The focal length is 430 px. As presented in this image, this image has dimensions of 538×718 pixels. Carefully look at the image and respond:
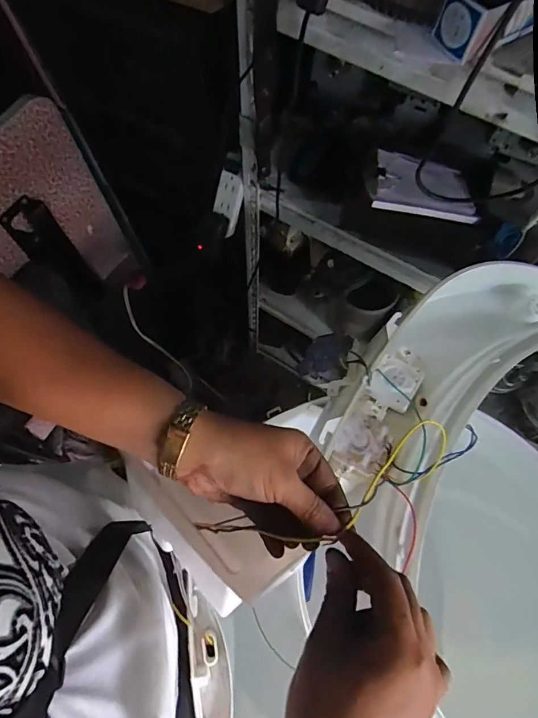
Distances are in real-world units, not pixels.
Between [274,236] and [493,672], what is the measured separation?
81.1 centimetres

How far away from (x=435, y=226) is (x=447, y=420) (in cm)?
28.2

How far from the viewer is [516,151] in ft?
1.917

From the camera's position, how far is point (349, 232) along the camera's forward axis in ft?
2.097

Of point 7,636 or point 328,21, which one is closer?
point 7,636

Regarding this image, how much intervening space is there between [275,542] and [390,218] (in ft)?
1.580

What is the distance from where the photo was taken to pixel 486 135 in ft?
1.943

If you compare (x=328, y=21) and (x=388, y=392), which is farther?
(x=388, y=392)

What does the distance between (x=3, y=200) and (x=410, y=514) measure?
26.28 inches

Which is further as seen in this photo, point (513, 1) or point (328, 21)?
point (328, 21)

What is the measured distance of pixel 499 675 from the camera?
0.610m

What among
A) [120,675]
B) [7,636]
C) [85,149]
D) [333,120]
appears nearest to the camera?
[7,636]

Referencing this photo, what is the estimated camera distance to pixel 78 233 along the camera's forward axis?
0.758m

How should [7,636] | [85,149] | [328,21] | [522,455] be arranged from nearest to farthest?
1. [7,636]
2. [328,21]
3. [522,455]
4. [85,149]

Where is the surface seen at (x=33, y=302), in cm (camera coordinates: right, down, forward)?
(-16.1, -3.9, 29.2)

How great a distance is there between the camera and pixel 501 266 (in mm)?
516

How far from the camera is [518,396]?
0.942m

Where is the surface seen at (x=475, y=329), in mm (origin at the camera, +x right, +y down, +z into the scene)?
(270, -39, 565)

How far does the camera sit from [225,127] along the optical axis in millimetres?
766

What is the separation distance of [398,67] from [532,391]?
727 millimetres

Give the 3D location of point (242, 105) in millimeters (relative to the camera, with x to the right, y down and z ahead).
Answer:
(-33, -319, 532)

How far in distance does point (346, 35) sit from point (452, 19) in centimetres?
10.7

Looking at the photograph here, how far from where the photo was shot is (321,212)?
0.652m
